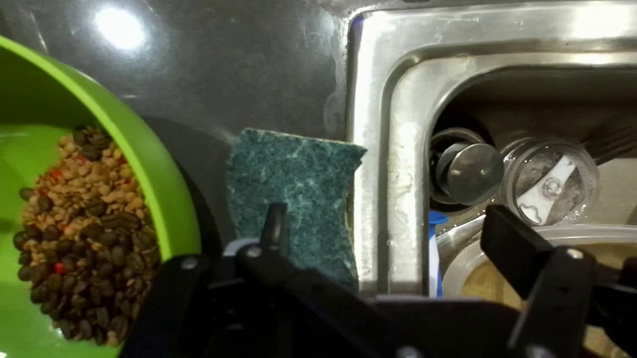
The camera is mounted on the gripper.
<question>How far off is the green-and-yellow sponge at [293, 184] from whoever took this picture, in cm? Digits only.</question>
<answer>18.8</answer>
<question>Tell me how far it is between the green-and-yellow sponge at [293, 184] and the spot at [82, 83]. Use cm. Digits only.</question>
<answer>9.9</answer>
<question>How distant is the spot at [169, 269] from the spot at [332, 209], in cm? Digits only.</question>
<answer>9.7</answer>
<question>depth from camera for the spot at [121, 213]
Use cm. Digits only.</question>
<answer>19.0</answer>
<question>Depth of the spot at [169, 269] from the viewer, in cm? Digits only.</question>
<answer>10.4</answer>
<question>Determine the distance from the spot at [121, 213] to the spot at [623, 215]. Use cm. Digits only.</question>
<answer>41.3</answer>
